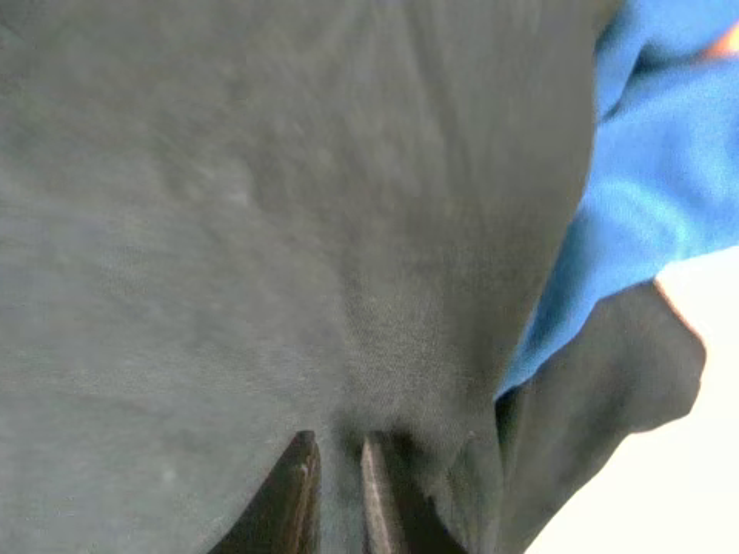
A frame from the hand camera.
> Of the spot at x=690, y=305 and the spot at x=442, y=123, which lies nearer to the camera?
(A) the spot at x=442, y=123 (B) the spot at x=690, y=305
A
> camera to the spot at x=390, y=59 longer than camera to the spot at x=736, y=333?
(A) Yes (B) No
B
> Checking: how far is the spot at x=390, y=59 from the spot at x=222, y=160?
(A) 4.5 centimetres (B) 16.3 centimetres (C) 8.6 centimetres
C
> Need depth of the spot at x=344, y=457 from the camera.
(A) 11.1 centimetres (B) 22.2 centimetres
B
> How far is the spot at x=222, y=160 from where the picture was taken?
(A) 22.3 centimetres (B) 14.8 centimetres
A
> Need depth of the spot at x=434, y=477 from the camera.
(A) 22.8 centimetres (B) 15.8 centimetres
A
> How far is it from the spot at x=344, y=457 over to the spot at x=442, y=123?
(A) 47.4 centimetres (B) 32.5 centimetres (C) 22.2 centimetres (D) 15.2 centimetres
D
